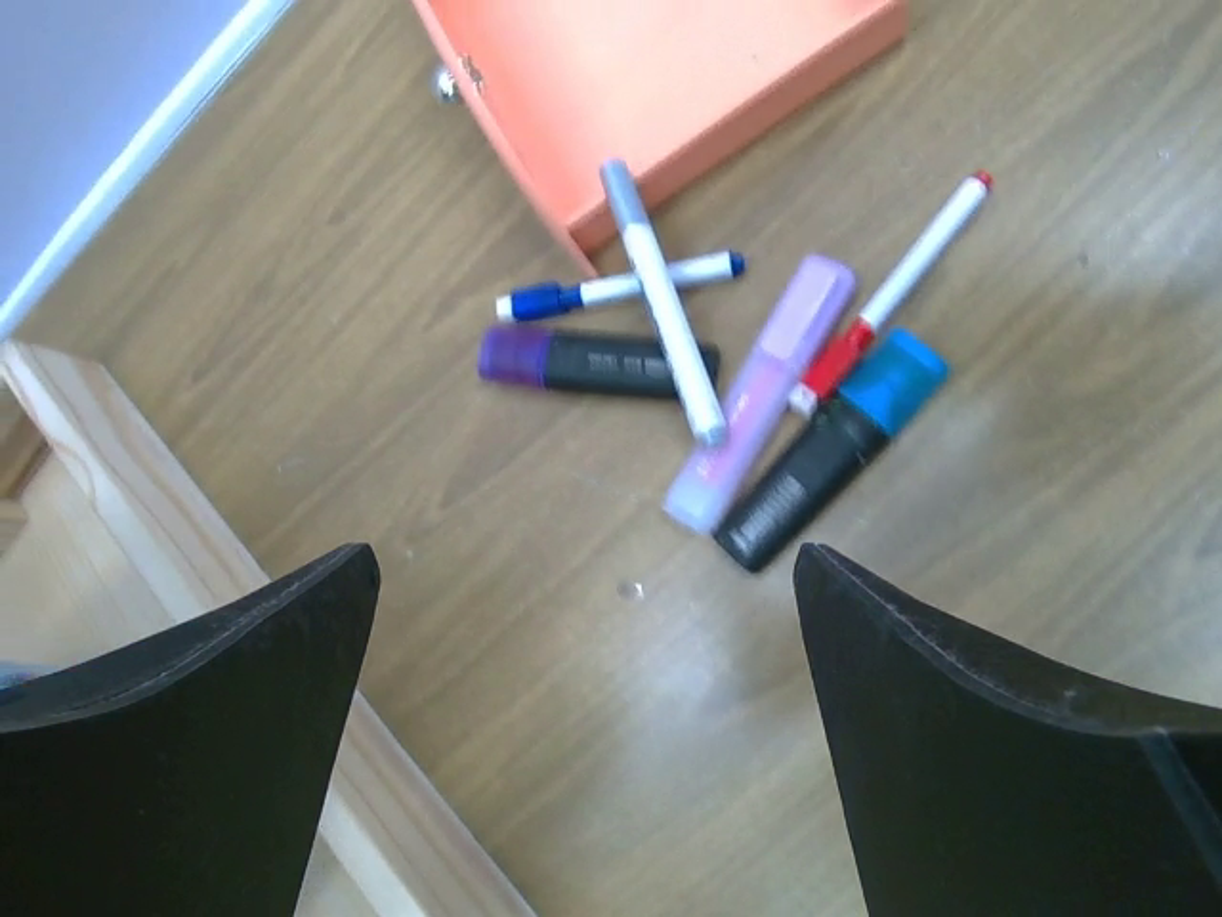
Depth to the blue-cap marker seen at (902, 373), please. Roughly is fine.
About 27 cm from the camera.
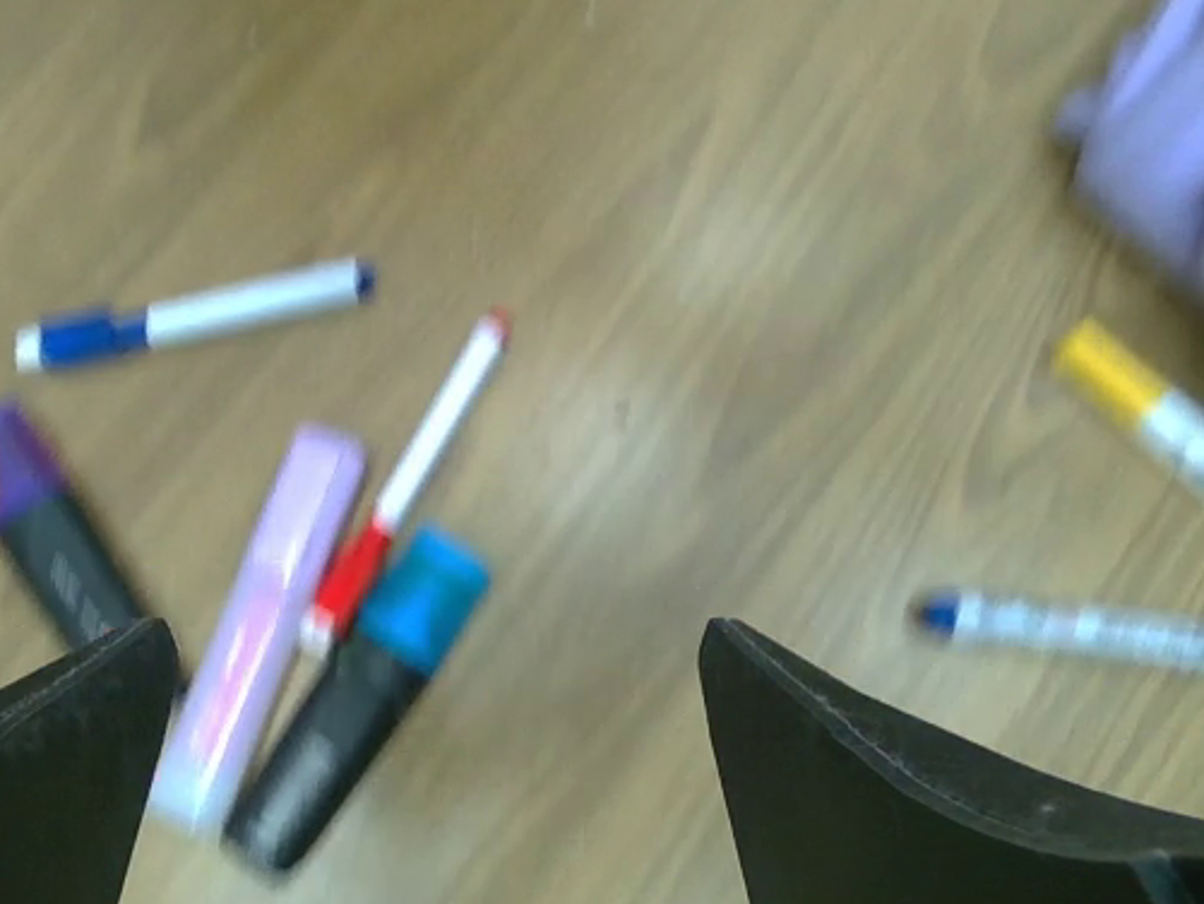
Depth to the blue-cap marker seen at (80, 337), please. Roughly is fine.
About 29 cm from the camera.
